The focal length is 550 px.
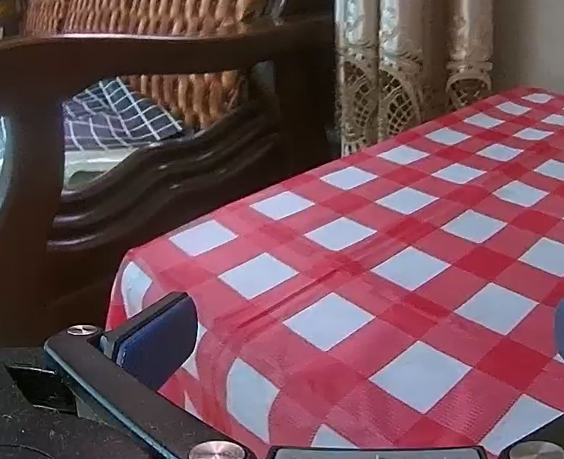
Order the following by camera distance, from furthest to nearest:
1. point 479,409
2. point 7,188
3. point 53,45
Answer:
point 7,188 → point 53,45 → point 479,409

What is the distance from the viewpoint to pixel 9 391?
0.076 meters

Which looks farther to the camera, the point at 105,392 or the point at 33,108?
the point at 33,108

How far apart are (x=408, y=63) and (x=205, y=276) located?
0.440 m

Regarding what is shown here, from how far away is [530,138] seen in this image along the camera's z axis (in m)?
0.449

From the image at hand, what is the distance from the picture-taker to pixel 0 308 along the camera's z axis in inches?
22.34

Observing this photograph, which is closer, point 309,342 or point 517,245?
point 309,342

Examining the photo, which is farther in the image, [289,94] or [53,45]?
[289,94]

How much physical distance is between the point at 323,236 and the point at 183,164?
43.8 cm

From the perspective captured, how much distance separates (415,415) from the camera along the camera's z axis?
0.200 m

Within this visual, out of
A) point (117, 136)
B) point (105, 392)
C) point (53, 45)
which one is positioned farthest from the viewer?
point (117, 136)

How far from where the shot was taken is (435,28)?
626mm

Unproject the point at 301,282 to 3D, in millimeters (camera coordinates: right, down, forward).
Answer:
(10, 28, 285)

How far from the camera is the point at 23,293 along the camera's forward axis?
0.578m

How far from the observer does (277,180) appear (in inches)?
31.11

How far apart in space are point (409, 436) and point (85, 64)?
0.491 m

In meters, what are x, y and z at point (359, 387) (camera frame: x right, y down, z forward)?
(0.030, 0.065, 0.217)

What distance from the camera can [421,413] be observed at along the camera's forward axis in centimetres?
20.1

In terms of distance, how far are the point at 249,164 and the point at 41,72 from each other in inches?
12.92

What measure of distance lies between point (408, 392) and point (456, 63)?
0.535 meters

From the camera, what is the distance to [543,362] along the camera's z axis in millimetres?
214

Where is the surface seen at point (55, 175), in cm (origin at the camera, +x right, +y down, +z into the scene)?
(-25.5, -5.3, 57.1)

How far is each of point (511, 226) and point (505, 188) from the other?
5.7cm
